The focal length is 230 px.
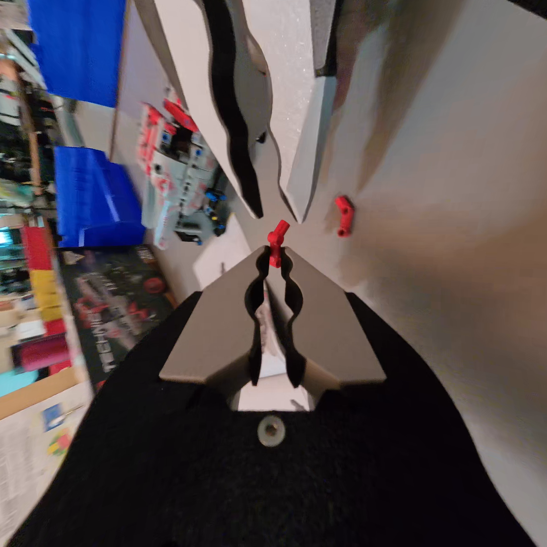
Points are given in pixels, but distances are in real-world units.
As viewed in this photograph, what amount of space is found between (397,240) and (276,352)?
144mm

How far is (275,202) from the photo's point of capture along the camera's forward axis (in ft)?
0.728

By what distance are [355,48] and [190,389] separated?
0.725ft

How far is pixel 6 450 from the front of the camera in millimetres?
322

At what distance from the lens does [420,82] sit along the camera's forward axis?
0.135 meters

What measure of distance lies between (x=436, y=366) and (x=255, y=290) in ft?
0.440

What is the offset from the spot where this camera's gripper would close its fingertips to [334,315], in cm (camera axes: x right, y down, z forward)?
(2.3, 3.0, -6.8)

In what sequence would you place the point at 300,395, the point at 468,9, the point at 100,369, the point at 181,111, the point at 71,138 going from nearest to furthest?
the point at 468,9
the point at 181,111
the point at 300,395
the point at 100,369
the point at 71,138

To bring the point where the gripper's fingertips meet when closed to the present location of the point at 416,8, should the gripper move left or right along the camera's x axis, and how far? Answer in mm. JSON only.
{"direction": "right", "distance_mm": 82}

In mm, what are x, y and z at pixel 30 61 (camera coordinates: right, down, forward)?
(-839, -732, 793)

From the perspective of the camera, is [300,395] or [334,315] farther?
[300,395]

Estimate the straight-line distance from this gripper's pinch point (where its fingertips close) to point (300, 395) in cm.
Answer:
15.9

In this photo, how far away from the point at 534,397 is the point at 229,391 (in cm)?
16.1

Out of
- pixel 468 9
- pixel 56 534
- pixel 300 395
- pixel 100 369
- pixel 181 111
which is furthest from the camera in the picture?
pixel 100 369

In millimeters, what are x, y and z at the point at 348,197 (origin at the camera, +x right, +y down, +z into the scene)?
(57, -57, 173)

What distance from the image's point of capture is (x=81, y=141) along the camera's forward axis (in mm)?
716

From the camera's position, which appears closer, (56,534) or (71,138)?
(56,534)

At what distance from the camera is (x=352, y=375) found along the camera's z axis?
0.214 feet

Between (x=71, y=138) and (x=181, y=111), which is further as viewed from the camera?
(x=71, y=138)

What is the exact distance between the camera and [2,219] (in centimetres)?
405.9

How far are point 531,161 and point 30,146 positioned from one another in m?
3.654

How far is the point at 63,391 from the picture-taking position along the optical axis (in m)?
0.361

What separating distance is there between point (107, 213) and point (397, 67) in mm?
676

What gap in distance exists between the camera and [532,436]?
0.123 m

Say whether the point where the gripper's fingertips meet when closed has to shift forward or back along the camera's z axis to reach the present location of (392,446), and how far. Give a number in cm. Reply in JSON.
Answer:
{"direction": "back", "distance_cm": 10.5}

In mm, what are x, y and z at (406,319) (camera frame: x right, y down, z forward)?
(91, 31, 157)

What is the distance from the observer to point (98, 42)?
39.5 centimetres
